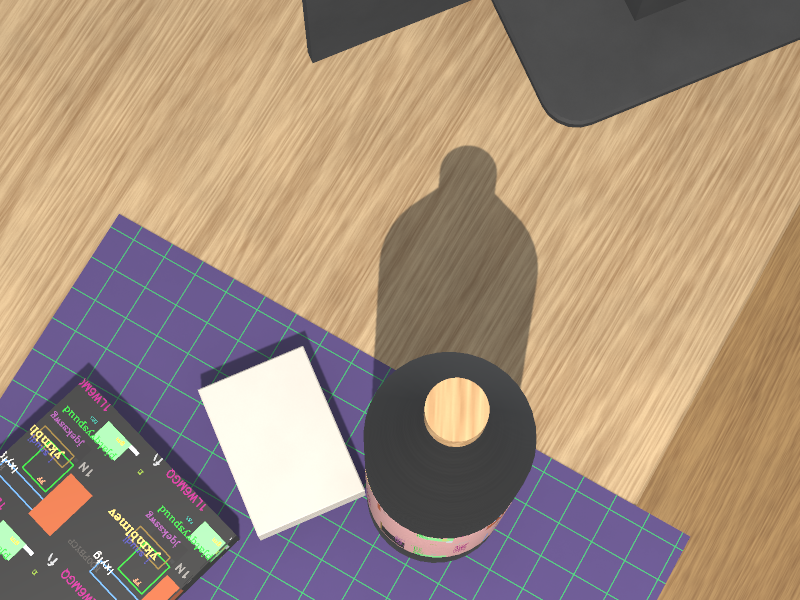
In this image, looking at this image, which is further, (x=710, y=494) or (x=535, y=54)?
(x=710, y=494)

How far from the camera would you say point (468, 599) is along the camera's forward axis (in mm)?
1050

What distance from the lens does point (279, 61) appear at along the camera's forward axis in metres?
1.137

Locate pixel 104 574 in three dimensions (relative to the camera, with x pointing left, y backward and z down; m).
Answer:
(0.183, -1.025, 0.170)

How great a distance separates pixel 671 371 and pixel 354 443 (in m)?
0.213

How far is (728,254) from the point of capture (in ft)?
3.633

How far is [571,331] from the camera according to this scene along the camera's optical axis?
1.094 m

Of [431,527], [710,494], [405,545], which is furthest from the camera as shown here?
[710,494]

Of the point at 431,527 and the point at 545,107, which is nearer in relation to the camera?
the point at 431,527

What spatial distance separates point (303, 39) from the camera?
1.141 m

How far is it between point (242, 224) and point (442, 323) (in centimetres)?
15.0

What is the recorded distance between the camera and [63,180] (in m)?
1.114

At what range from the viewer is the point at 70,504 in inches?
40.76

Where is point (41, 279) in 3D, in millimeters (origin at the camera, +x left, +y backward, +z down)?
(238, -1098, -14)

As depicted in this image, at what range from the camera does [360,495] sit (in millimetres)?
1054

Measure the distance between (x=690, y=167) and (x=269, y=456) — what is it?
0.346m

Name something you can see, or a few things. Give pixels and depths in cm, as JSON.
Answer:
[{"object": "box", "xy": [281, 443], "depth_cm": 104.6}]

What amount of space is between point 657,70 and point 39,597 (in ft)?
1.751
